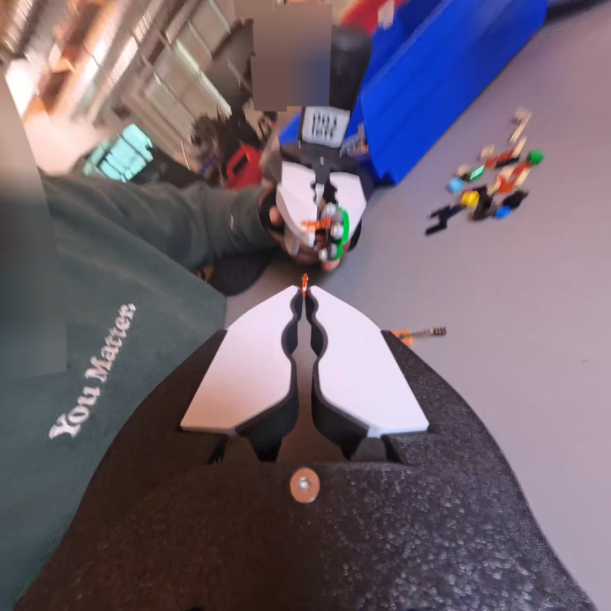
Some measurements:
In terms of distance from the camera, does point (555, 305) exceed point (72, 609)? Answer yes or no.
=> Yes
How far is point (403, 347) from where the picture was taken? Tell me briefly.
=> Along the camera's viewing axis, point (403, 347) is 3.5 inches out.
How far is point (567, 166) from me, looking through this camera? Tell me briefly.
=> Measured from the camera, point (567, 166) is 6.9 inches away.
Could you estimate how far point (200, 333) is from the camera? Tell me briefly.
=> In camera coordinates, point (200, 333) has a depth of 12.7 inches.
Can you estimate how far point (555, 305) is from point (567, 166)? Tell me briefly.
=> Measured in 3D, the distance from point (567, 166) to point (555, 305) is 4.6 inches.
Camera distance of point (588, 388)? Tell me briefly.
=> Point (588, 388) lies at roughly 4.3 inches from the camera.
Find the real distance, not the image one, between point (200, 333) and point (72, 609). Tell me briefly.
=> The 3D distance between point (200, 333) and point (72, 609) comes to 11.9 inches.
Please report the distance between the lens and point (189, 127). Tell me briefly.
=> Relative to the camera, point (189, 127) sits at a depth of 187.5 inches.
